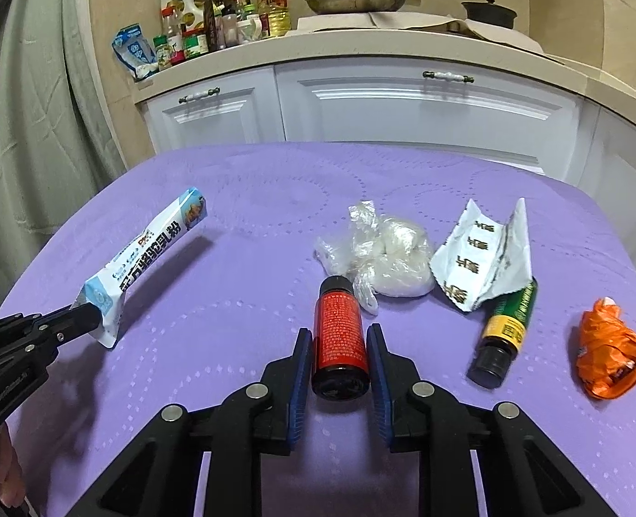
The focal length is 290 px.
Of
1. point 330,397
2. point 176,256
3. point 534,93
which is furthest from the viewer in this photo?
point 534,93

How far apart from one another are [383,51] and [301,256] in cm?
53.9

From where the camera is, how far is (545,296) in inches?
5.83

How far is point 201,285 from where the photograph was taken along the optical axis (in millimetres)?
199

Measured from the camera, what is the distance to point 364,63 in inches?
20.16

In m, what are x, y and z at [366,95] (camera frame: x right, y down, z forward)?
(0.106, -0.375, 0.569)

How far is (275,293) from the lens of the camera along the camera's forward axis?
184 mm

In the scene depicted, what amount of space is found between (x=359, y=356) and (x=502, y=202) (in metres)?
0.23

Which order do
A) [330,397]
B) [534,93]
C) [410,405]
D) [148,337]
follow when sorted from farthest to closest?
1. [534,93]
2. [148,337]
3. [330,397]
4. [410,405]

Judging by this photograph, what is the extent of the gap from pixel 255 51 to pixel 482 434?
28.10 inches

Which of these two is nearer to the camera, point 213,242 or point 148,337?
point 148,337

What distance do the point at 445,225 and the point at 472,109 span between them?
20.61 inches

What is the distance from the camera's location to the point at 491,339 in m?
0.12

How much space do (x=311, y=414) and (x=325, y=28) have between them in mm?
715

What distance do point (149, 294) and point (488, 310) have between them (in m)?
0.25

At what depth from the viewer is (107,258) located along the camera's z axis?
0.804 feet

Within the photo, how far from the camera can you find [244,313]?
17.5cm

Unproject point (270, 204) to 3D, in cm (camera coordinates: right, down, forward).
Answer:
(-4.6, -5.1, 26.8)

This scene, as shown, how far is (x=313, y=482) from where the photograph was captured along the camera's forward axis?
99 millimetres

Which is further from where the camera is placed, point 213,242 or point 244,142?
point 244,142

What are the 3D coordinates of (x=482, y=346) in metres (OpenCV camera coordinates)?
(0.085, 0.046, 0.125)

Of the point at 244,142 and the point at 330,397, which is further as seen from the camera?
the point at 244,142

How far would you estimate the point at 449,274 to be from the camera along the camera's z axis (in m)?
0.17
